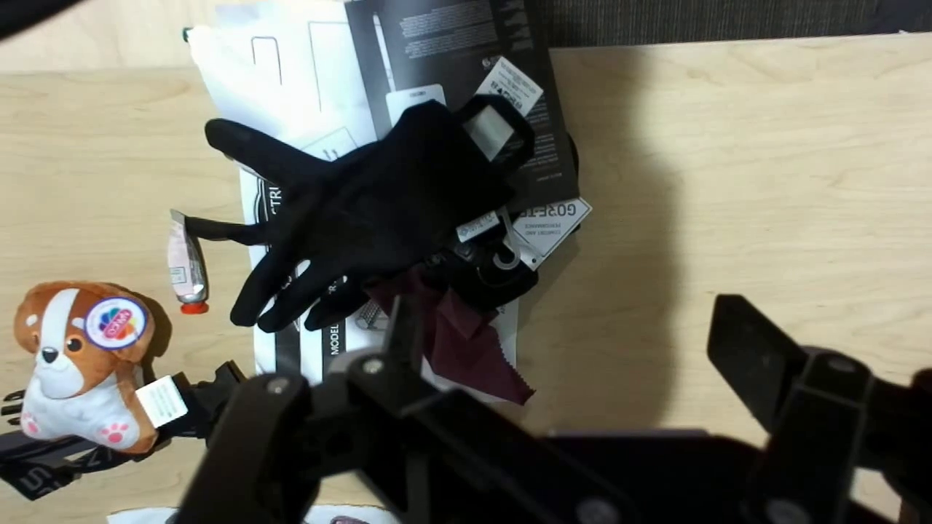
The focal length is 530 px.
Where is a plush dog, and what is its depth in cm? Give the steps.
Location: (87, 368)
Edge pixels: (83, 281), (85, 438)
Apparent size = √((85 − 83)² + (438 − 281)²) = 157 px
Real size ≈ 11.5 cm
Distance = focal length × real size / apparent size = 530 × 11.5 / 157 = 38.8 cm
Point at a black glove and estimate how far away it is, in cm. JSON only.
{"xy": [378, 196], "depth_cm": 34.6}
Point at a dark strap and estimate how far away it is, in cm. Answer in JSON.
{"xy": [44, 476], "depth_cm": 44.4}
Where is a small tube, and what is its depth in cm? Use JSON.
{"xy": [187, 262], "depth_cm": 39.8}
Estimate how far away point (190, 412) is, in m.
0.42
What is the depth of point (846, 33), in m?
1.08
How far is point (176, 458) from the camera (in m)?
0.47
